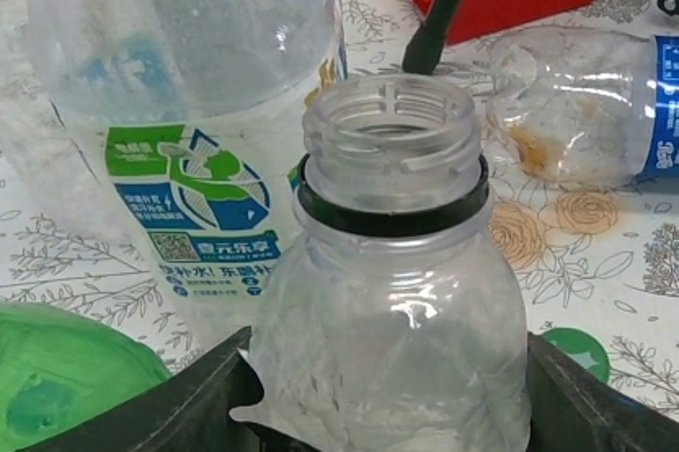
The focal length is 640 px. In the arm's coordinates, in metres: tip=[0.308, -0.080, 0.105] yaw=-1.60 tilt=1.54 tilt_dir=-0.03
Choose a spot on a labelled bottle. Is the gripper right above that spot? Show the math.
Labelled bottle: pixel (604, 110)
Spot straight below the gripper: (395, 347)
Offset right in the image: about 0.082 m
Offset up in the image: about 0.136 m
Image right, in the arm's axes = (cos(yaw), sin(yaw)) = (cos(-1.60), sin(-1.60)) = (-0.029, -1.000)
Image up, in the arm's axes = (-sin(yaw), cos(yaw)) = (1.000, -0.029)
Move = offset right * image right + offset up * image up = 0.082 * (-0.029, -1.000) + 0.136 * (1.000, -0.029) = (0.134, -0.086) m
Goal = tip + move = (0.308, -0.080) + (0.134, -0.086) = (0.442, -0.166) m
Length of the move = sqrt(0.134^2 + (-0.086)^2) = 0.159 m
Lined up (within 0.02 m)? 0.159 >= 0.02, so no
